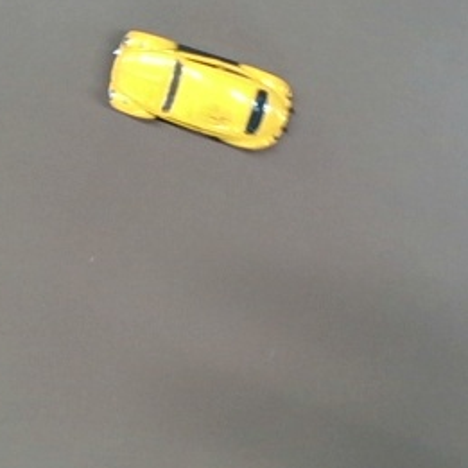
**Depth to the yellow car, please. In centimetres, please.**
38.4

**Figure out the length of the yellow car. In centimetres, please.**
10.5

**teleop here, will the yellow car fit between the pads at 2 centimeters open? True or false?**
false

